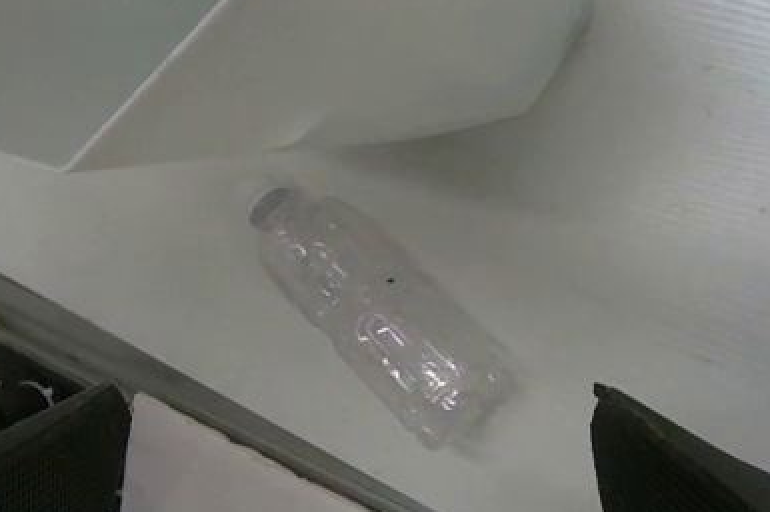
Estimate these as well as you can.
The length of the bottle near x=415, y=347 is about 0.20 m.
The span of the bottle near x=415, y=347 from edge to edge is 0.07 m.
